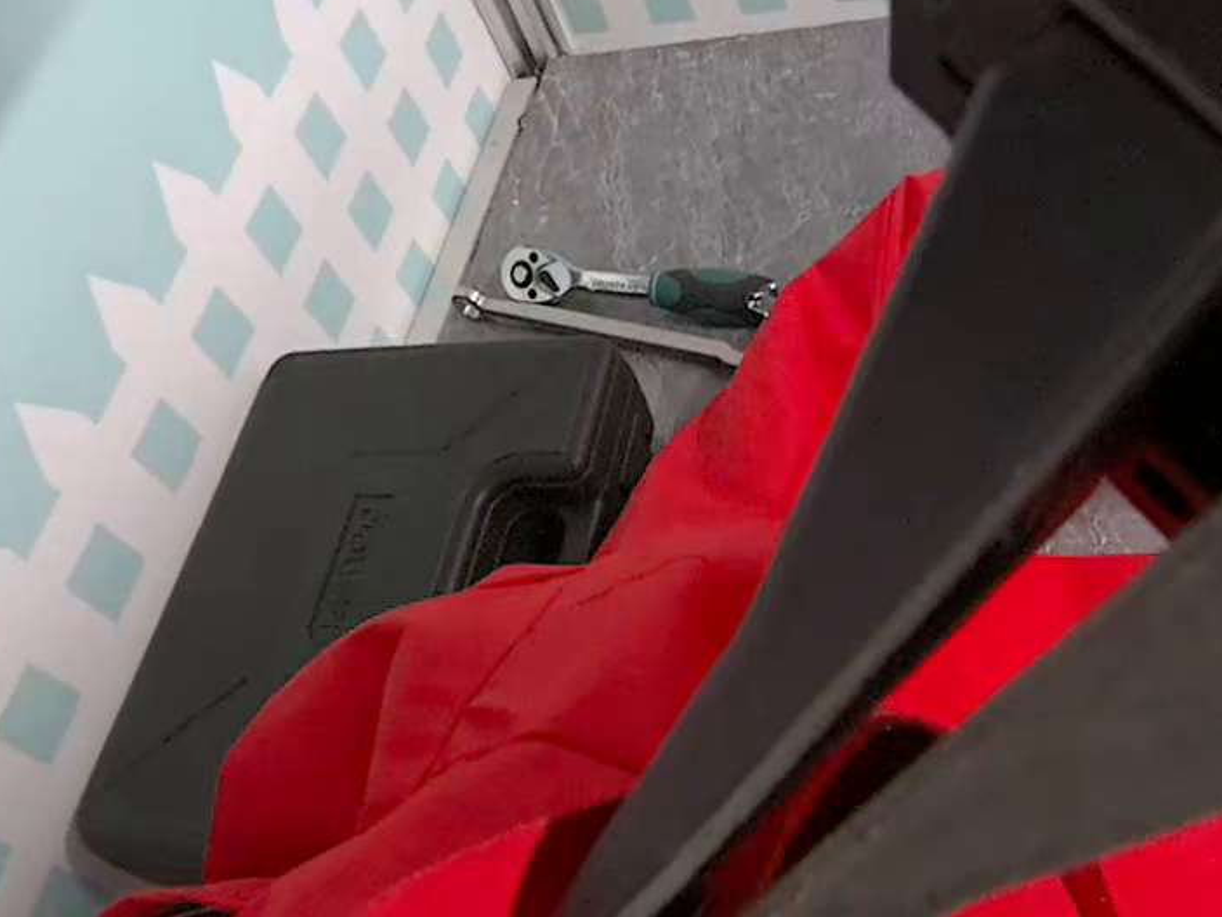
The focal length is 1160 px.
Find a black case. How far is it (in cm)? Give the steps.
Pixel: (420, 464)
Endpoints: (115, 722), (580, 338)
Size in the image = √((580 − 115)² + (722 − 338)²) = 603 px
Actual size ≈ 25.1 cm
Distance from the camera = focal length × actual size ÷ size in the image = 1160 × 25.1 ÷ 603 = 48.3 cm
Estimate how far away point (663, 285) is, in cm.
57.1
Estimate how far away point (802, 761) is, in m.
0.09
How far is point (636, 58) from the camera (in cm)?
69.7
